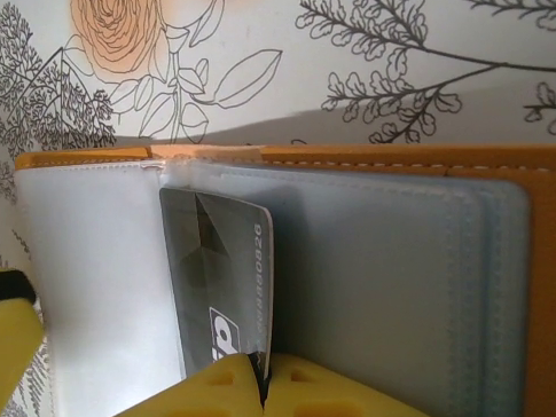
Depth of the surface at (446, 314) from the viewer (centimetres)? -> 6.9 centimetres
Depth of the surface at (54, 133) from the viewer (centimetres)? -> 14.6 centimetres
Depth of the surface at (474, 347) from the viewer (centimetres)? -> 6.8 centimetres
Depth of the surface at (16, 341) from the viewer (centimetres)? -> 13.2 centimetres
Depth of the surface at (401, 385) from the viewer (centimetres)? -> 7.6 centimetres
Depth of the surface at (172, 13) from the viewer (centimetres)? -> 10.4 centimetres
